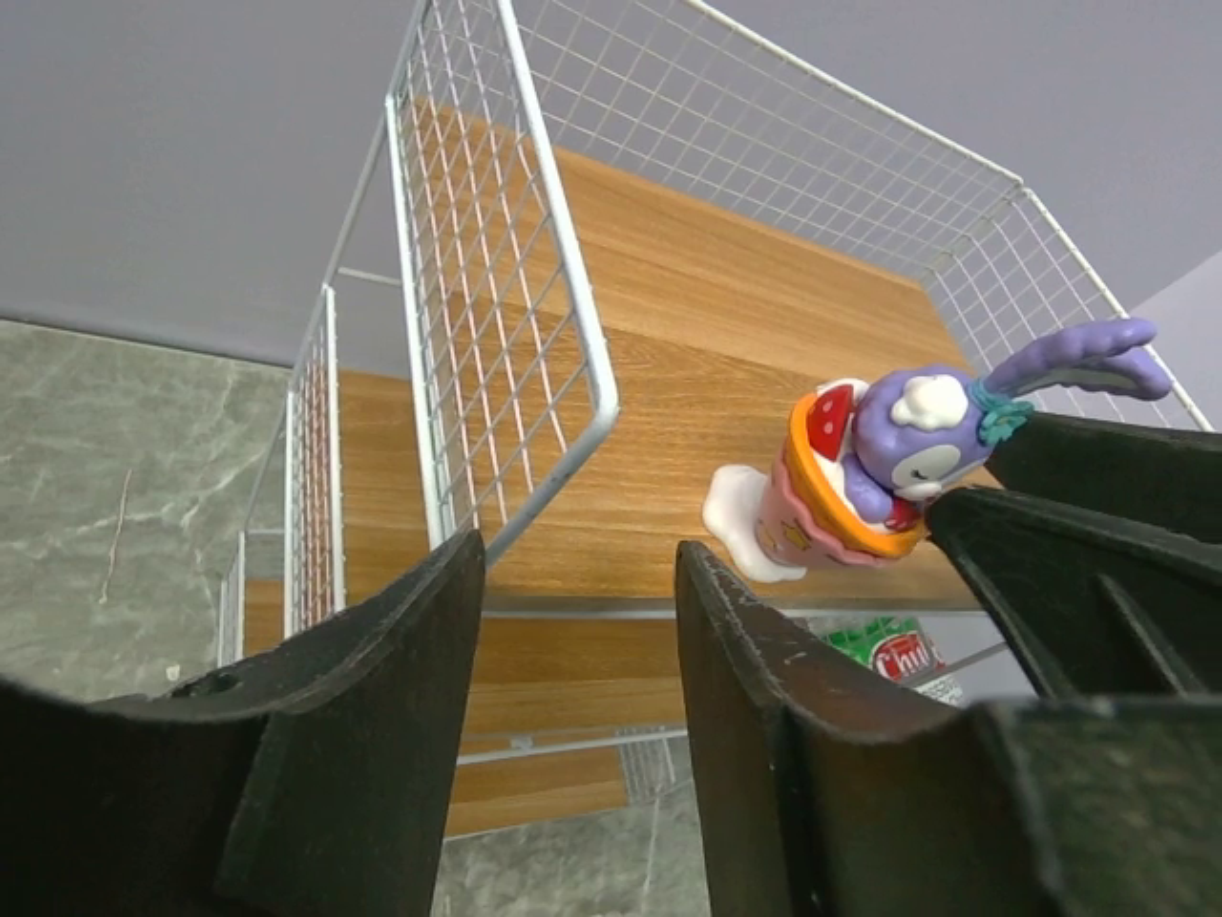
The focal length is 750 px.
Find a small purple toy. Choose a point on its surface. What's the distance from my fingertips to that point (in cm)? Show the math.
Where the fingertips would meet: pixel (578, 552), depth: about 14.9 cm
Small purple toy: pixel (875, 449), depth: about 17.4 cm
Ahead = object depth - fingertip depth = 17.4 - 14.9 = 2.5 cm
Right of the fingertips: about 6.8 cm
Down from the fingertips: about -2.1 cm
Straight-line distance = sqrt(ahead^2 + right^2 + down^2) = sqrt(2.5^2 + 6.8^2 + (-2.1)^2) = 7.5 cm
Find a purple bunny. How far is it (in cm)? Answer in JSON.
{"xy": [930, 421], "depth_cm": 16.6}
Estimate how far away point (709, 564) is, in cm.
12.5
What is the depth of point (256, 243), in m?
0.555
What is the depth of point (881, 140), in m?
0.535
